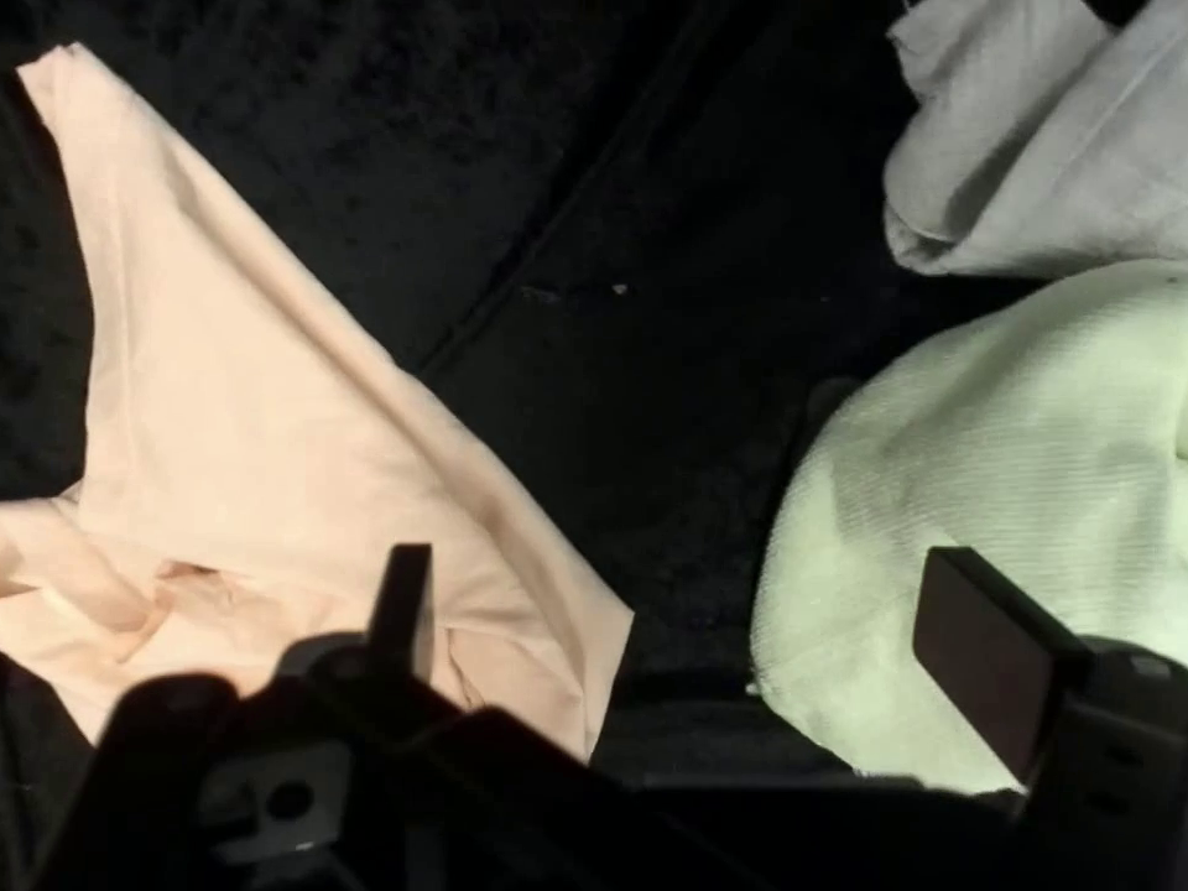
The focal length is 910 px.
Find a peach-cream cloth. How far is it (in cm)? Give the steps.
Position in the image: (244, 396)
Endpoints: (37, 674), (376, 342)
Apparent size = √((376 - 37)² + (674 - 342)²) = 474 px
Physical size ≈ 16.9 cm
Depth = focal length · physical size / apparent size = 910 · 16.9 / 474 = 32.4 cm
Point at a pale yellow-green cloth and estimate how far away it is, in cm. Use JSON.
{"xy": [974, 470], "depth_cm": 27.2}
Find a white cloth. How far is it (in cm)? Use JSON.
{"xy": [1098, 149], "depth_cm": 27.8}
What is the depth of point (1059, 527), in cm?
25.6
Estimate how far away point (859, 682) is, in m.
0.323
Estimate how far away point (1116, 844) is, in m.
0.079
